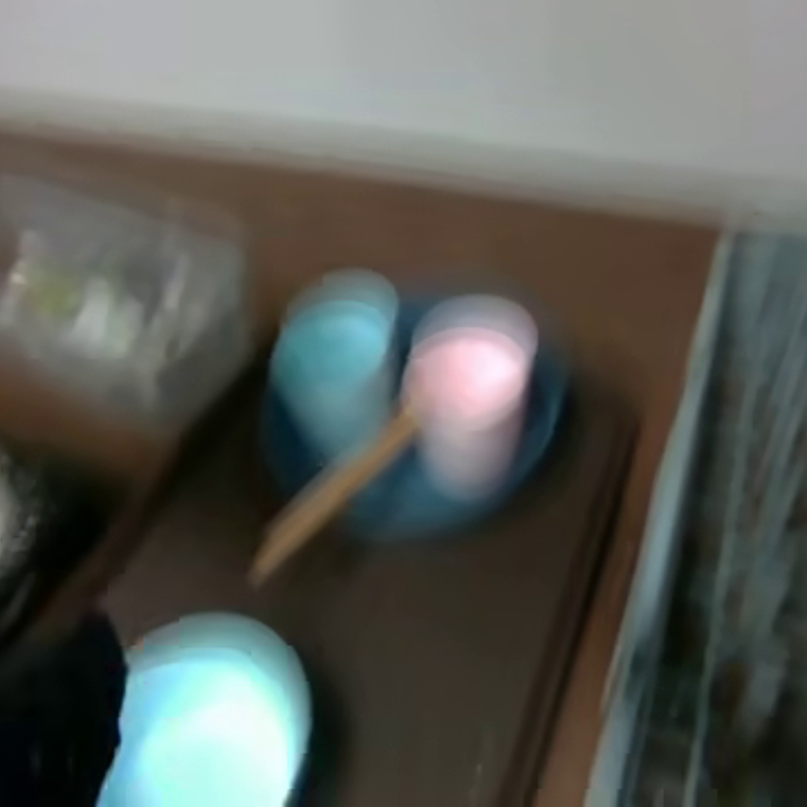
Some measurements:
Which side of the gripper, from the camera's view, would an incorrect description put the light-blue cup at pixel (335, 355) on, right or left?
Right

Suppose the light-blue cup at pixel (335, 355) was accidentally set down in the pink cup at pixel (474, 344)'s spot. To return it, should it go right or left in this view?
Left

